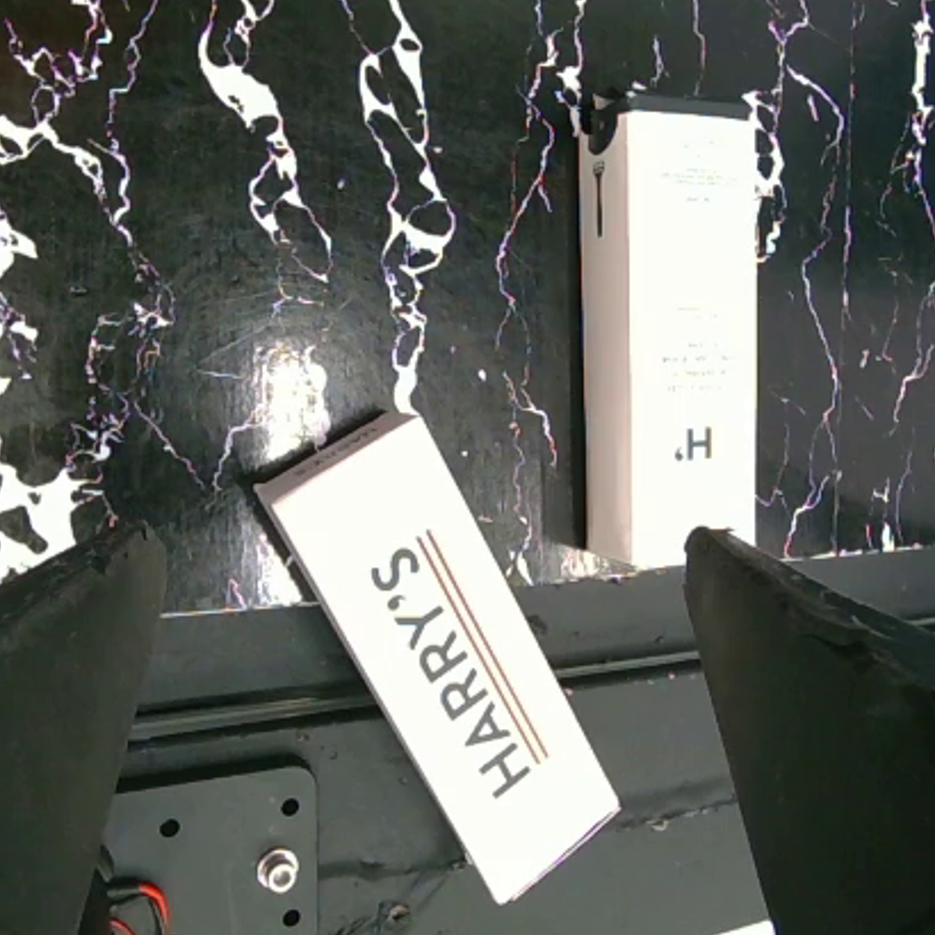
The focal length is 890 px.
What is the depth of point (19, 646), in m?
0.10
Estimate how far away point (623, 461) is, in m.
0.33
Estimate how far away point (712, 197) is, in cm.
32.5
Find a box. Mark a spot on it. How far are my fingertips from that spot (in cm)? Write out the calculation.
Where the fingertips would meet: pixel (429, 545), depth ~ 14.9 cm
Box: pixel (375, 518), depth ~ 28.6 cm
Forward = object depth - fingertip depth = 28.6 - 14.9 = 13.7 cm
Right of the fingertips ~ -1.9 cm
Down from the fingertips ~ 0.9 cm
Total distance = sqrt(forward**2 + right**2 + down**2) = sqrt(13.7**2 + (-1.9)**2 + 0.9**2) = 13.9 cm
